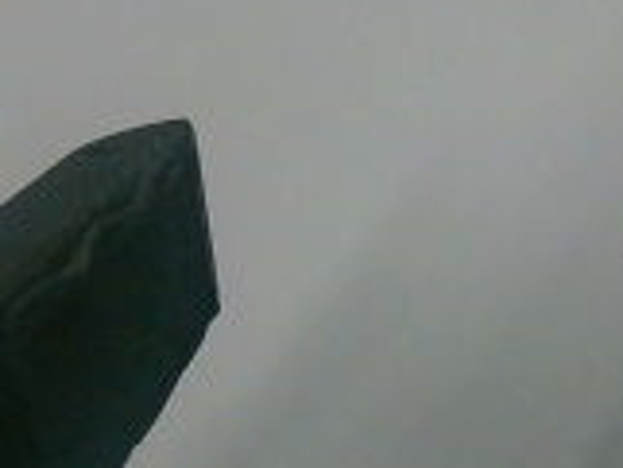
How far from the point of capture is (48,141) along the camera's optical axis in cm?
23.1

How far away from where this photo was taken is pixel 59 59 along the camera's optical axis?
0.248 meters

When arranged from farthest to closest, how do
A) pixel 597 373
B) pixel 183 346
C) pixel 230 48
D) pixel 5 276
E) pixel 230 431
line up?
pixel 230 48
pixel 230 431
pixel 597 373
pixel 183 346
pixel 5 276

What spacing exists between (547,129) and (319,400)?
0.235 ft

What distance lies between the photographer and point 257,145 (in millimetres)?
202

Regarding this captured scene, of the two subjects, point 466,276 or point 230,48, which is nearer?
point 466,276

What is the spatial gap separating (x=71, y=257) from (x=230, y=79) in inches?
5.62

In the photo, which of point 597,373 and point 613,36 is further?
point 613,36

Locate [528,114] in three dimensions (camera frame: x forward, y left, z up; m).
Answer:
(0.174, -0.046, 0.026)

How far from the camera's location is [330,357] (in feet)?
0.549

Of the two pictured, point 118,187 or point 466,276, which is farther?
point 466,276

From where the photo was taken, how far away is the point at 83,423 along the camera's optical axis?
0.258ft

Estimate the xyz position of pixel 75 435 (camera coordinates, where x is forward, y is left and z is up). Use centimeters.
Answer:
(7.8, 1.9, -1.7)

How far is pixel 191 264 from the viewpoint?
9.7 centimetres

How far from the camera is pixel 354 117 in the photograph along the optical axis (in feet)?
0.637

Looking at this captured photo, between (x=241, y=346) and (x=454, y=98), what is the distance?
70mm

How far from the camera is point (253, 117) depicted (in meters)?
0.207

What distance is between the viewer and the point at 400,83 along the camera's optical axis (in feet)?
0.635

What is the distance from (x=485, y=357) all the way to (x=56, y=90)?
0.477 ft

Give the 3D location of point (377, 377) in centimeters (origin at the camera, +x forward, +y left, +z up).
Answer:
(16.1, -1.3, -2.7)

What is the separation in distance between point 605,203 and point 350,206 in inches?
2.16

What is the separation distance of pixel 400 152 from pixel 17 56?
12.7 cm

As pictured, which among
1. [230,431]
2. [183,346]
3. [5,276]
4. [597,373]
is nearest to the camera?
[5,276]
